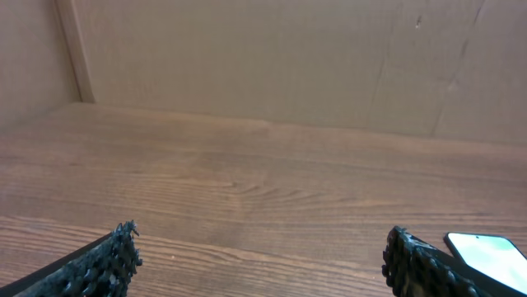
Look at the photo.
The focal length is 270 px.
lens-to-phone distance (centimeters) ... 30
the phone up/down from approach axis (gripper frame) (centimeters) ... down 17
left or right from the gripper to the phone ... right
